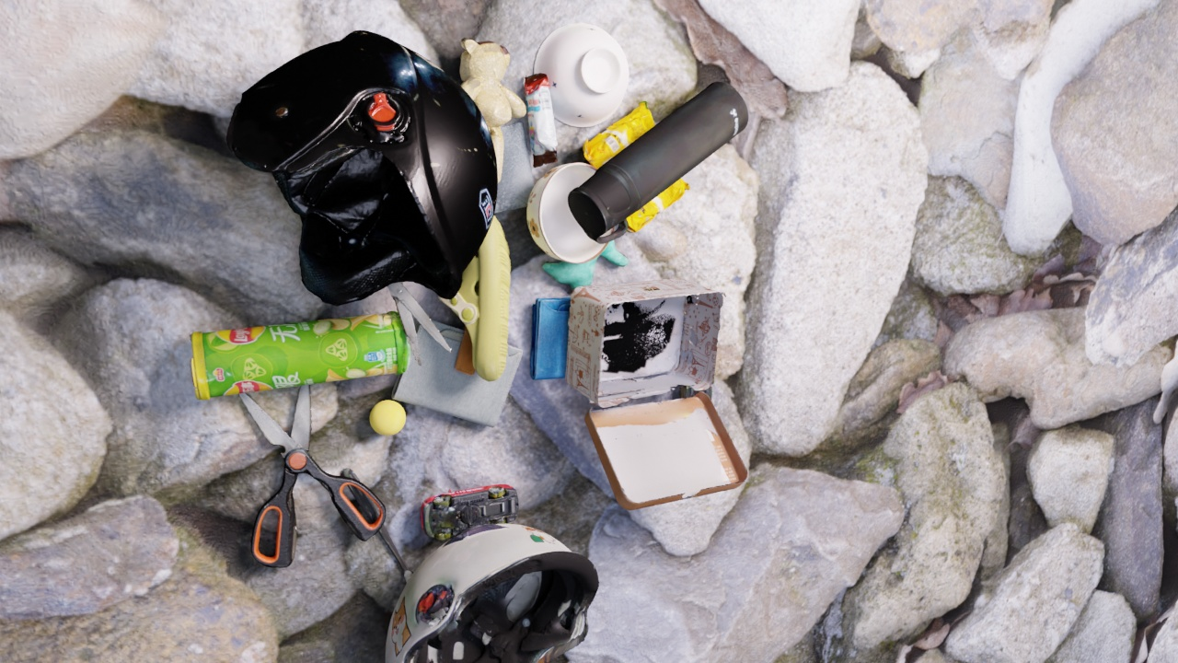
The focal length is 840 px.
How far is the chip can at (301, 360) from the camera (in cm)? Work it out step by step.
Opposite edges: (192, 367), (407, 343)
Real span across the view: about 23.1 cm
Span in pixels = sqrt((407 - 192)^2 + (367 - 343)^2) = 216 px
Depth = focal length * real span / span in pixels = 840 * 23.1 / 216 = 89.8 cm
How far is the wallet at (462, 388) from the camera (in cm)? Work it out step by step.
Opposite edges: (409, 357), (509, 391)
Real span across the view: about 12.4 cm
Span in pixels = sqrt((509 - 409)^2 + (391 - 357)^2) = 106 px
Depth = focal length * real span / span in pixels = 840 * 12.4 / 106 = 98.3 cm
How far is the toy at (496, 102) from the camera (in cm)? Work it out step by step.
Opposite edges: (462, 41), (502, 171)
Real span across the view: about 14.9 cm
Span in pixels = sqrt((502 - 462)^2 + (171 - 41)^2) = 136 px
Depth = focal length * real span / span in pixels = 840 * 14.9 / 136 = 92.0 cm
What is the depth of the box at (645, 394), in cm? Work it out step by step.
Opposite edges: (658, 280), (658, 505)
Real span across the view: about 26.8 cm
Span in pixels = 505 - 280 = 225 px
Depth = focal length * real span / span in pixels = 840 * 26.8 / 225 = 100.1 cm
